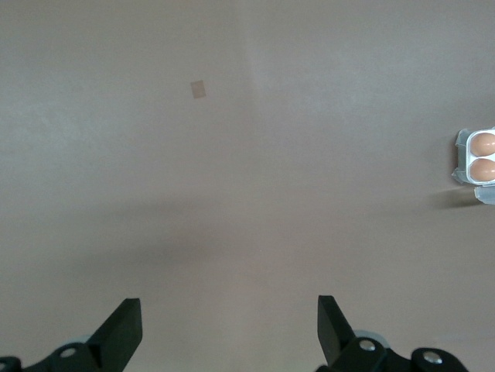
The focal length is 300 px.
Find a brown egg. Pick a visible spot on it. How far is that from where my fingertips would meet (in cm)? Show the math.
Where the fingertips would meet: at (231, 302), depth ≈ 16.4 cm
Brown egg: at (483, 141), depth ≈ 52.2 cm
Ahead = object depth - fingertip depth = 52.2 - 16.4 = 35.8 cm
Right of the fingertips ≈ 42.1 cm
Down from the fingertips ≈ -14.6 cm
Total distance = √(ahead² + right² + down²) = √(35.8² + 42.1² + (-14.6)²) = 57.2 cm
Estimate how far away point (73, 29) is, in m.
0.535
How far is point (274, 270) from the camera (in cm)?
61.0
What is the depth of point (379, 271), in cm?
61.0
